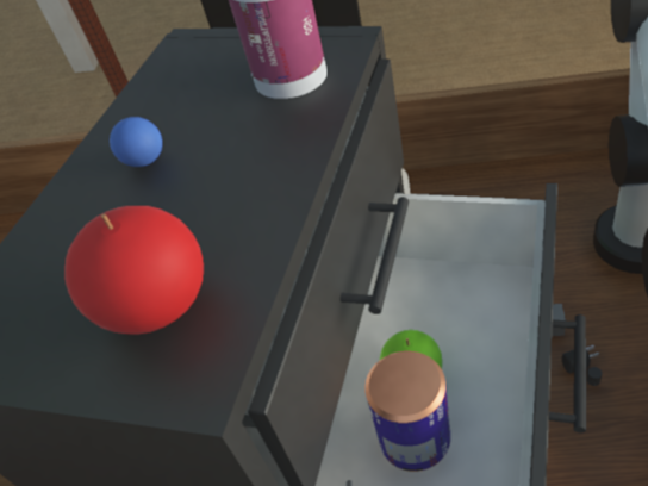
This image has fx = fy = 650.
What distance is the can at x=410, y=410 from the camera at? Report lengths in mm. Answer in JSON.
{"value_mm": 569}
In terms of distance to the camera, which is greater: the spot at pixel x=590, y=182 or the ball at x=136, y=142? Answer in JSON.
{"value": "spot at pixel x=590, y=182"}
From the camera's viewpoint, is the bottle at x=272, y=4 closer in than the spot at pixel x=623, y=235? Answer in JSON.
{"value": true}
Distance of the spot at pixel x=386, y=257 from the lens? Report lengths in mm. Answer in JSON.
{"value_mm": 542}
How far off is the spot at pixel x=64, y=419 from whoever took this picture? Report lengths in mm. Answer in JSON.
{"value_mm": 405}
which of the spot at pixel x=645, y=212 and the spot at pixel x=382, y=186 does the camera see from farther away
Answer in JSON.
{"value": "spot at pixel x=645, y=212"}
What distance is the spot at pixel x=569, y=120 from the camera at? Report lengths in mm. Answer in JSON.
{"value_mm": 1165}
